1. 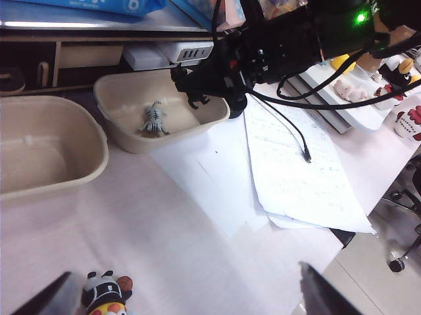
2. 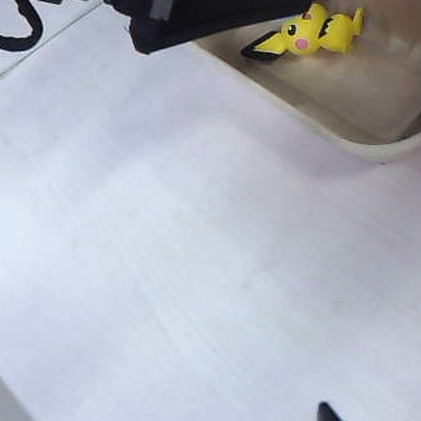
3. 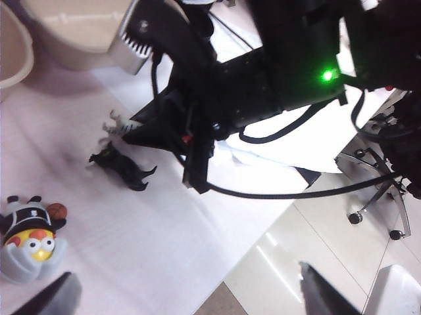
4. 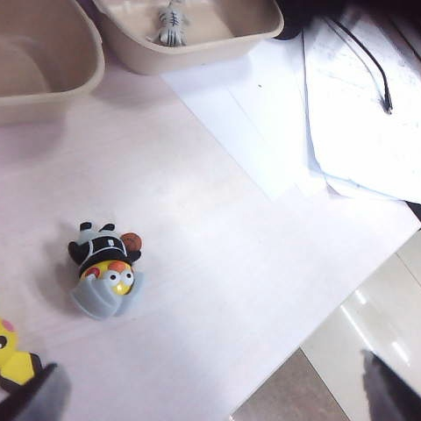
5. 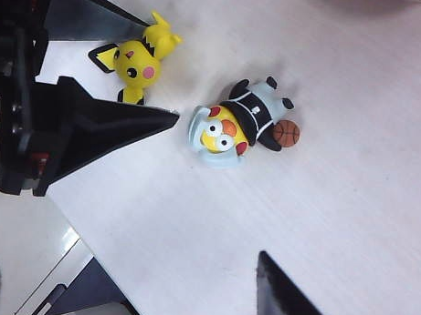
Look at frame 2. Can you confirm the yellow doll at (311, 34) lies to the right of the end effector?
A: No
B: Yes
B: Yes
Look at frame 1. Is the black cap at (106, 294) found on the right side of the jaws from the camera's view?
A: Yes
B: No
B: No
